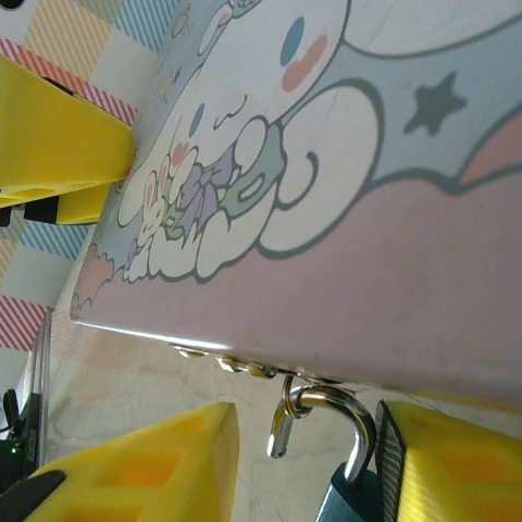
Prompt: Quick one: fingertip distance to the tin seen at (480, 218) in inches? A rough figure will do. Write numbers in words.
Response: three inches

